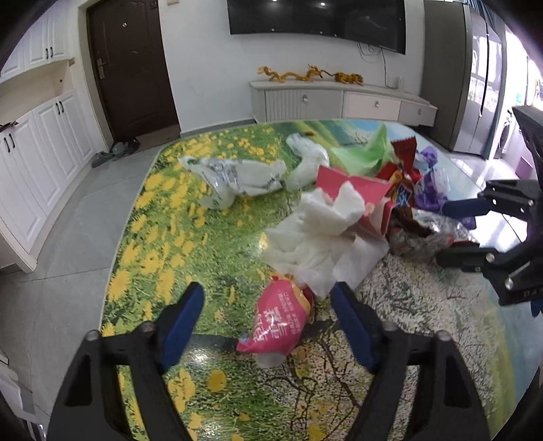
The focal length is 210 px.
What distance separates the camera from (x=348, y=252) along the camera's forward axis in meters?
0.141

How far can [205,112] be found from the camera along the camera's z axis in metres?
1.400

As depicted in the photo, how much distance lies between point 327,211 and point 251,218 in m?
0.104

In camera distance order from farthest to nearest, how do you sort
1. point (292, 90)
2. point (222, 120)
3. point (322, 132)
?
point (222, 120)
point (292, 90)
point (322, 132)

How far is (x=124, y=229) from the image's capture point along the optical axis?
0.211 m

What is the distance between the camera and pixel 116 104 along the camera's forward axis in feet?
4.913

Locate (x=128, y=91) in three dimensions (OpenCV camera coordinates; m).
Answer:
(-1.465, -1.437, 1.444)

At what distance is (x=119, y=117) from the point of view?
1615 millimetres

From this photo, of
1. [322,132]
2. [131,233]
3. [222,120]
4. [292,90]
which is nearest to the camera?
[131,233]

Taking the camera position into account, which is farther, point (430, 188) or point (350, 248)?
point (430, 188)

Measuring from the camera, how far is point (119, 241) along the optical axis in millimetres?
199

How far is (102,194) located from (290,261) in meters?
1.615

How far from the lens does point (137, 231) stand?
0.208 metres

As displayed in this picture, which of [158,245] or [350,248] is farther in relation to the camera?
[158,245]

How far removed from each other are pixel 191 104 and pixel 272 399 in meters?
1.732

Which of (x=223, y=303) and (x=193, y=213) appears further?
(x=193, y=213)

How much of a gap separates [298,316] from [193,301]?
0.059 m

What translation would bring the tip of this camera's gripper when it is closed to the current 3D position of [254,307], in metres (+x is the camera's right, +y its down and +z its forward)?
(-0.010, 0.023, 0.016)

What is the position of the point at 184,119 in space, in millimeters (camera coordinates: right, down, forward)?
(-676, -874, 1403)

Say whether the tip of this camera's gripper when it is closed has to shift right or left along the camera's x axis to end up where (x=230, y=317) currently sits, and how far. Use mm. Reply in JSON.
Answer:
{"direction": "left", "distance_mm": 27}

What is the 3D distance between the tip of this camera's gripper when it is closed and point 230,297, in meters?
0.040

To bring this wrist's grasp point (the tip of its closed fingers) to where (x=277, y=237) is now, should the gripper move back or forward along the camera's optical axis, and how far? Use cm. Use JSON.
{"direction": "forward", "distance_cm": 5.0}

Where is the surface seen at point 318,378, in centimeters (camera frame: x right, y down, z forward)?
(3.2, 9.7, 10.7)

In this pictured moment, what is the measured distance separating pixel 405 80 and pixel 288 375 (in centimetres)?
246.0

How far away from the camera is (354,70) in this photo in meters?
1.296

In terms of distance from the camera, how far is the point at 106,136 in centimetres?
159.3

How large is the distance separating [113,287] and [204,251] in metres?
0.106
